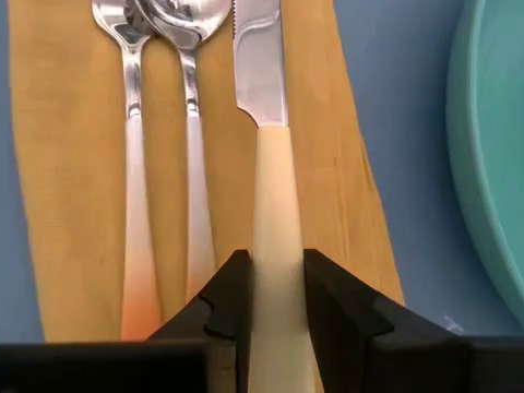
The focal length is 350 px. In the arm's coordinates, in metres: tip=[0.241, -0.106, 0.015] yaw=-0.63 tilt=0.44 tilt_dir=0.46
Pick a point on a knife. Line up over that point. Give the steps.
Knife: pixel (257, 66)
Spot straight below the gripper: (272, 261)
Gap right in the image ≈ -0.002 m
Gap up in the image ≈ 0.065 m
Image right, in the arm's axes = (cos(yaw), sin(yaw)) = (cos(-0.63), sin(-0.63)) = (0.808, -0.589)
Image up, in the arm's axes = (-sin(yaw), cos(yaw)) = (0.589, 0.808)
Move = gap right · image right + gap up · image up = -0.002 · (0.808, -0.589) + 0.065 · (0.589, 0.808) = (0.037, 0.054) m
Target = tip + move = (0.241, -0.106) + (0.037, 0.054) = (0.278, -0.052) m
Length of the move = √(0.037² + 0.054²) = 0.065 m
Lined up to begin with (within 0.02 m)? 0.065 ≥ 0.02, so no
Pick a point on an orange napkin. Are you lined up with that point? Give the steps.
Orange napkin: pixel (62, 164)
Spot straight below the gripper: (272, 261)
Gap right in the image ≈ -0.067 m
Gap up in the image ≈ 0.032 m
Image right, in the arm's axes = (cos(yaw), sin(yaw)) = (cos(-0.63), sin(-0.63)) = (0.808, -0.589)
Image up, in the arm's axes = (-sin(yaw), cos(yaw)) = (0.589, 0.808)
Move = gap right · image right + gap up · image up = -0.067 · (0.808, -0.589) + 0.032 · (0.589, 0.808) = (-0.035, 0.065) m
Target = tip + move = (0.241, -0.106) + (-0.035, 0.065) = (0.206, -0.041) m
Length of the move = √((-0.035)² + 0.065²) = 0.074 m
Lined up (within 0.02 m)? 0.074 ≥ 0.02, so no
